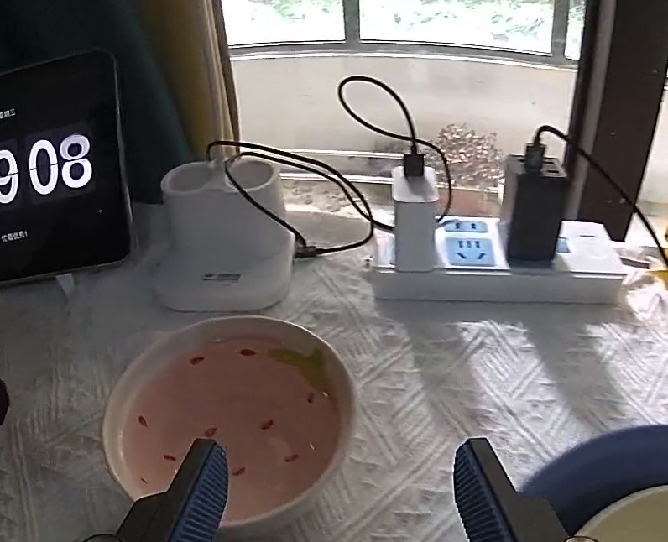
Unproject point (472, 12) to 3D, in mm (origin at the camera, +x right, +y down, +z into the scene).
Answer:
(480, -923, 1620)

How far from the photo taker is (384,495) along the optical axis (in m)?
0.242

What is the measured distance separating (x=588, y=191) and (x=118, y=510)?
47.5 cm

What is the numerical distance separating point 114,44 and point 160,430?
286mm

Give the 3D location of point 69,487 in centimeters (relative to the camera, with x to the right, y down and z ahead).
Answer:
(-15.0, 11.8, 24.4)

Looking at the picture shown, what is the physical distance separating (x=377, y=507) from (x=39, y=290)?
0.318m

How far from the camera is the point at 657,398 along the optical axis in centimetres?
27.1

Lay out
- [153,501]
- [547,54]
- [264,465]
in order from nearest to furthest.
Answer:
[153,501] → [264,465] → [547,54]

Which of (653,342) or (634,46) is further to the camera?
(634,46)

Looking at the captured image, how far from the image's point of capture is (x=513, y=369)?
30.1cm

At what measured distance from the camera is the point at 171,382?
258 millimetres

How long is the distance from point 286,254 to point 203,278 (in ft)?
0.212

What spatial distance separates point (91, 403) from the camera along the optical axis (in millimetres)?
288

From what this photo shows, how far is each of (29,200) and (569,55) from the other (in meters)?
1.822

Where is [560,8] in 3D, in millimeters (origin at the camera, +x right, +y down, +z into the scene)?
(787, -942, 1532)

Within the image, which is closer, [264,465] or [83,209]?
[264,465]

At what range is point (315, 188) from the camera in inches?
18.22

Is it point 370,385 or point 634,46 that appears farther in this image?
point 634,46

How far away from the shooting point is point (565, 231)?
371mm

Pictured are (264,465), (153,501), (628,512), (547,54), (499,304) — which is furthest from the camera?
(547,54)

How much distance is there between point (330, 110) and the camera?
6.028ft

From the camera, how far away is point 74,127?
361 mm

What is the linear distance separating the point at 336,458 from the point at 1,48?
432 millimetres
